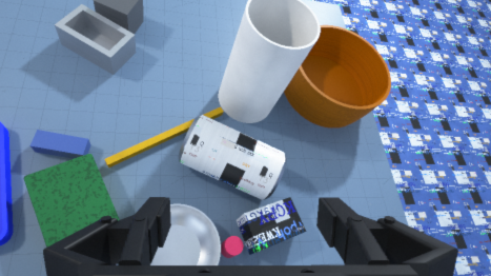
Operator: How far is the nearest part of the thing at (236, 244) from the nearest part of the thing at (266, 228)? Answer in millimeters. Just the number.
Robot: 11
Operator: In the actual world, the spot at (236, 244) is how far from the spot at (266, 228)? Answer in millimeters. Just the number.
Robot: 40
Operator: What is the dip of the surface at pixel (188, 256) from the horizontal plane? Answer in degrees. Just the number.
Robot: 0
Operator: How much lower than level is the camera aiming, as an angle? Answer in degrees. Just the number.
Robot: 58
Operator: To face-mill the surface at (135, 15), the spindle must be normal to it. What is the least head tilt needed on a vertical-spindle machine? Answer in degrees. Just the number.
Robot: 89
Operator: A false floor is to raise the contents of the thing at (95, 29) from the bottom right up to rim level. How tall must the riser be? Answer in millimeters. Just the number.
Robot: 28
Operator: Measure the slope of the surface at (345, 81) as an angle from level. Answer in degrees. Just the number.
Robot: 0
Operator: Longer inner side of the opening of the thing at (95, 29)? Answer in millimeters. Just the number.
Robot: 70
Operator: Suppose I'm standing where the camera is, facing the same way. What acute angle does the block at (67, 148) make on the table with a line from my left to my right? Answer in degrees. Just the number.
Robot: 4
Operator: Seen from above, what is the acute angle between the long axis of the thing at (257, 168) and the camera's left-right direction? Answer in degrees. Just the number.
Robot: 20
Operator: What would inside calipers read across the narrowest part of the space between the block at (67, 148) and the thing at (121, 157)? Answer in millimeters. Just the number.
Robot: 23
